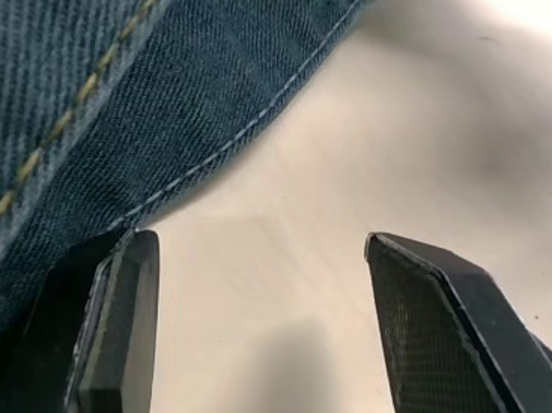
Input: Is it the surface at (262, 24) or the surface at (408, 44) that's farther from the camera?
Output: surface at (408, 44)
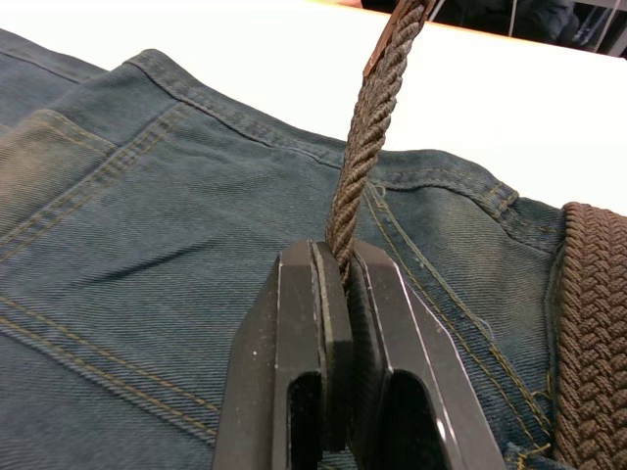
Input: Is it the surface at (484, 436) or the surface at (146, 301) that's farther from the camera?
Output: surface at (146, 301)
